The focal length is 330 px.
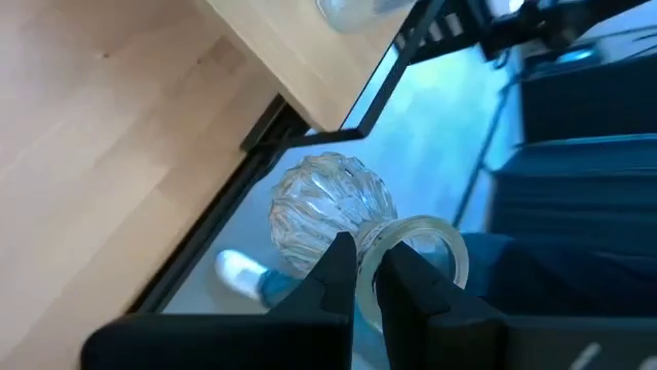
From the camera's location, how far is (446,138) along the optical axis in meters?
2.09

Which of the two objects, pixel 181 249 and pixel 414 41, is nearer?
pixel 414 41

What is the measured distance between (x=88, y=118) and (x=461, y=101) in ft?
7.49

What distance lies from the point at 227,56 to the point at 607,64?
289.3 cm

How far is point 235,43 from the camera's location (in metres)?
0.20

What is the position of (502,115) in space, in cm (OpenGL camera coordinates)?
(138.9, 59.3, -268.8)

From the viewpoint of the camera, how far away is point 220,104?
0.34 meters

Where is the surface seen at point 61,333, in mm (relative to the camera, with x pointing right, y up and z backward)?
(-214, -115, -260)

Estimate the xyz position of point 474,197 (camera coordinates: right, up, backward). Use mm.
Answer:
(1050, -68, -2433)

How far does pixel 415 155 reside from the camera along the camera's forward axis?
6.129ft

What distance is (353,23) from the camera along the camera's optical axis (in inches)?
10.25

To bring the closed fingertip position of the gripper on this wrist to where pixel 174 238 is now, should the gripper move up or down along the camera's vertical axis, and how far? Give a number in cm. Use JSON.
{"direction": "down", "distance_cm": 2.9}

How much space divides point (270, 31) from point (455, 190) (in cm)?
219.6

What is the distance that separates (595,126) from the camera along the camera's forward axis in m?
2.37

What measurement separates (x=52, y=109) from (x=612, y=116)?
300.7cm

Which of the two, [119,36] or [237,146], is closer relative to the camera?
[119,36]

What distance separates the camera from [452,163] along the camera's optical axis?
2181 mm

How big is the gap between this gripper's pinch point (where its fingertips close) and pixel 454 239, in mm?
32

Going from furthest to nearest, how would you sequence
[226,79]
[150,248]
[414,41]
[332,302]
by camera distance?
[226,79]
[150,248]
[414,41]
[332,302]

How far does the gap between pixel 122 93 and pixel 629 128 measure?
2.93 metres

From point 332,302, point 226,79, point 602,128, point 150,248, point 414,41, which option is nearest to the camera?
point 332,302

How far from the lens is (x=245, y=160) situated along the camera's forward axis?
366 millimetres

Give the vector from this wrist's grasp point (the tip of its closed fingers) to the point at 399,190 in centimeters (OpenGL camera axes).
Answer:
(35.6, 0.8, -168.0)

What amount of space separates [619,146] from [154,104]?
283.6cm

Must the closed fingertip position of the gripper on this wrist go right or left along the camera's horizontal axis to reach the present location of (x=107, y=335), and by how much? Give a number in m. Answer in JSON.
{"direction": "left", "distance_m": 0.034}

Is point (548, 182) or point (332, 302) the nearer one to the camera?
point (332, 302)

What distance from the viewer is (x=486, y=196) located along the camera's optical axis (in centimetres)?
255.9
